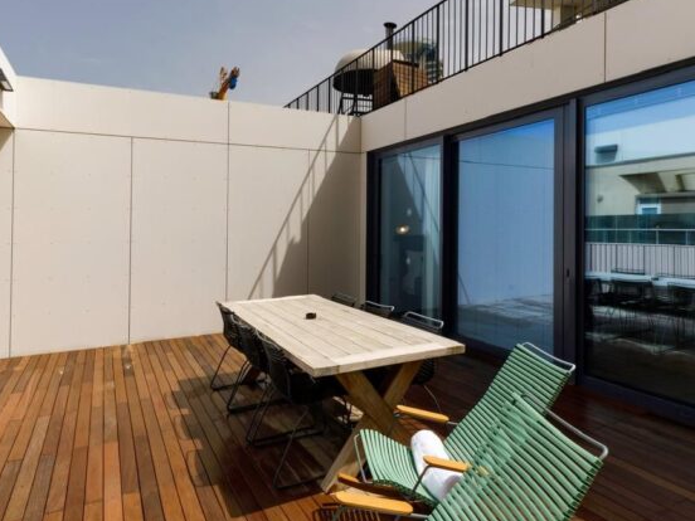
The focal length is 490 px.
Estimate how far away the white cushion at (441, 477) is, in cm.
249.9
